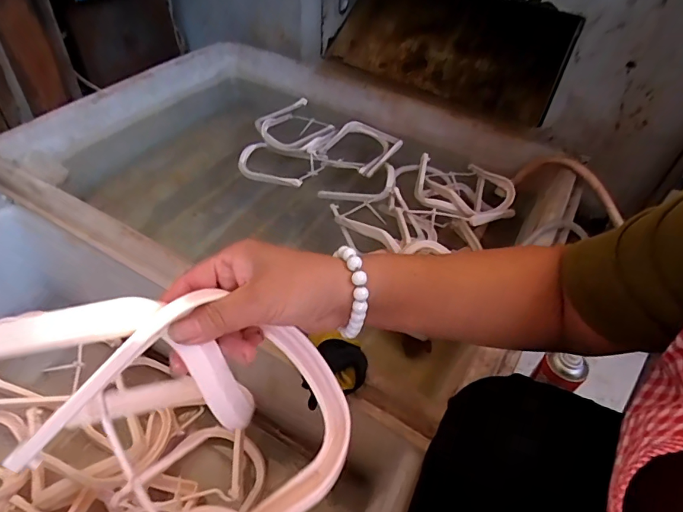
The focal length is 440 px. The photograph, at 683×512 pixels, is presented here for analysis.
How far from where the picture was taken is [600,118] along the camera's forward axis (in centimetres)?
107.3

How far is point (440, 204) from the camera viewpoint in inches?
40.14

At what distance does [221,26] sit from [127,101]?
0.593m

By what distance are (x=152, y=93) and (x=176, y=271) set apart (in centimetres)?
73.2

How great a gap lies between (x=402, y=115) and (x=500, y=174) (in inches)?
13.02

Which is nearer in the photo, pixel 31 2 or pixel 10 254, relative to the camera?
pixel 10 254

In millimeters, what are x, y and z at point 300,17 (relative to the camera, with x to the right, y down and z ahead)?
(-128, -751, 1387)

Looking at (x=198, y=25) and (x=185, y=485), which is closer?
(x=185, y=485)

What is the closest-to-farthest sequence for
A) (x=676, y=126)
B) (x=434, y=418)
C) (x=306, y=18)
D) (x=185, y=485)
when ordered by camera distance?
(x=434, y=418)
(x=185, y=485)
(x=676, y=126)
(x=306, y=18)

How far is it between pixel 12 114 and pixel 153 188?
1.244 ft

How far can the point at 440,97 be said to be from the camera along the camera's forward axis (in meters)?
1.257

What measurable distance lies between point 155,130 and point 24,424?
2.660 ft

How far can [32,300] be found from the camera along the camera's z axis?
946 mm

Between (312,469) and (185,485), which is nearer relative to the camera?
(312,469)

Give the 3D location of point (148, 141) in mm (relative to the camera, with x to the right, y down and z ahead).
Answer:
(-538, -318, 1230)

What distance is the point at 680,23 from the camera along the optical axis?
90.8 centimetres

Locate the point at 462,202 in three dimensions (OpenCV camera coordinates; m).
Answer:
(0.277, -0.122, 1.013)

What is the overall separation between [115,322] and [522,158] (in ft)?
3.663

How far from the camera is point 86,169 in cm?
109.7

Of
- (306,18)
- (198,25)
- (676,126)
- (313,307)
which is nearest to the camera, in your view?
(313,307)

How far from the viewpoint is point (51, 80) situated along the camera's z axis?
115.7cm

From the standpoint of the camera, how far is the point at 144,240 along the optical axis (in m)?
0.761

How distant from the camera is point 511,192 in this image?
41.03 inches
